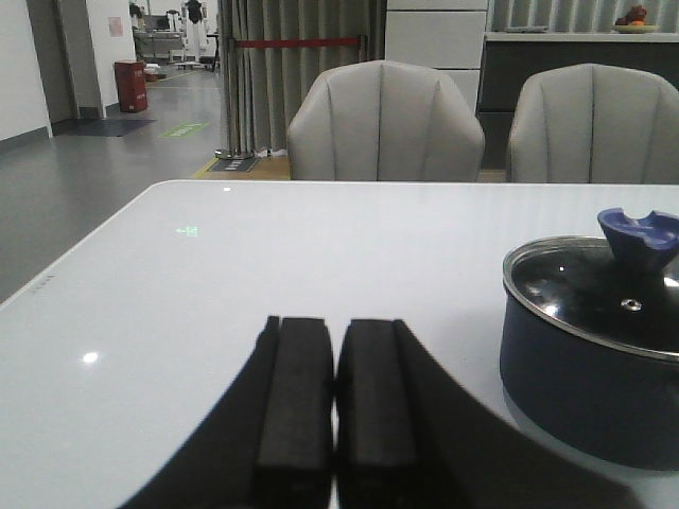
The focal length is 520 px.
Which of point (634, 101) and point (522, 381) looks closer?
point (522, 381)

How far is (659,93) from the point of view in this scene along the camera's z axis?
126.7 centimetres

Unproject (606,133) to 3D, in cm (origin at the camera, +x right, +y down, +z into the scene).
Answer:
(66.0, -24.3, 130.2)

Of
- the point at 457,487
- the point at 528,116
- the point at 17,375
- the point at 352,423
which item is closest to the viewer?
the point at 457,487

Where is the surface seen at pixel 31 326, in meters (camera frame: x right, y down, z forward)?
(-0.282, 0.087, 0.479)

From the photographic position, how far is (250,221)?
2.410 ft

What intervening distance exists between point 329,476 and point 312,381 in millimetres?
18

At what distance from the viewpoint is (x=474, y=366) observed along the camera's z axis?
42.3cm

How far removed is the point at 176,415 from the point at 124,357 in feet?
0.302

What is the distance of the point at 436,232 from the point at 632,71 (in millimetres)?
965

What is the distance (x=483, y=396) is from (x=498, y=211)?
0.436 meters

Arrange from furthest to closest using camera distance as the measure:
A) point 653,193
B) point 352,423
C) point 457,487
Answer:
point 653,193
point 352,423
point 457,487

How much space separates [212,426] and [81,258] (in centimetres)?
61.1

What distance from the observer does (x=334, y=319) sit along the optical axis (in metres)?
0.494

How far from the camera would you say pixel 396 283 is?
22.17 inches

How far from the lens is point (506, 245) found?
2.170 feet

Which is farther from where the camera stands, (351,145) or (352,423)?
(351,145)

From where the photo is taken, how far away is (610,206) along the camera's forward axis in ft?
2.632

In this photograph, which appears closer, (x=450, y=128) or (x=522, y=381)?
(x=522, y=381)

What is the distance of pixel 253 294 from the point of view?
0.539m

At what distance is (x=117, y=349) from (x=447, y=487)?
1.446 feet

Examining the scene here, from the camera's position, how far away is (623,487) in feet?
0.206

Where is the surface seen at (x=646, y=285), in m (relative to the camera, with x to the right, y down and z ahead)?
(0.192, 0.034, 0.330)
